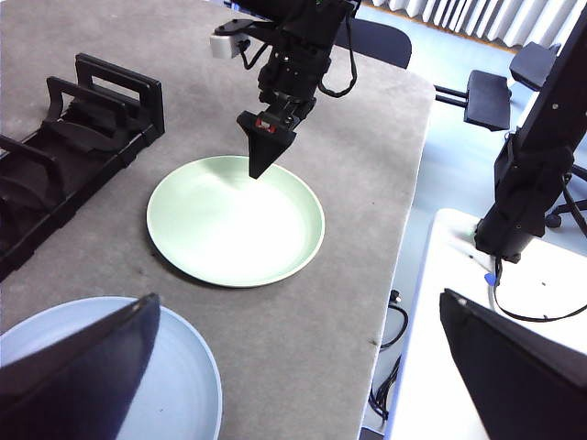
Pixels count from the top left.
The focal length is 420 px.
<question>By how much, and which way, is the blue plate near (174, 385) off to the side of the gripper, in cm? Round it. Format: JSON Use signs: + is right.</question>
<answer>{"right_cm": -11}</answer>
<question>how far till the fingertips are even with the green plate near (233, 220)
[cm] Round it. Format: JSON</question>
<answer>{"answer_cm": 36}</answer>
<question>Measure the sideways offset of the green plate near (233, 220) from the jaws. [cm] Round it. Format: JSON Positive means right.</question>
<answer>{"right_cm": -8}</answer>
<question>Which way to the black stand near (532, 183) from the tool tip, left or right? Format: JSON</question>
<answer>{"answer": "right"}</answer>
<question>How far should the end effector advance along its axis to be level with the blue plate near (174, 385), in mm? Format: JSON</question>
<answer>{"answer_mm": 182}</answer>
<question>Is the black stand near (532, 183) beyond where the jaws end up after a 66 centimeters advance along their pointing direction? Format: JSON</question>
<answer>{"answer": false}</answer>
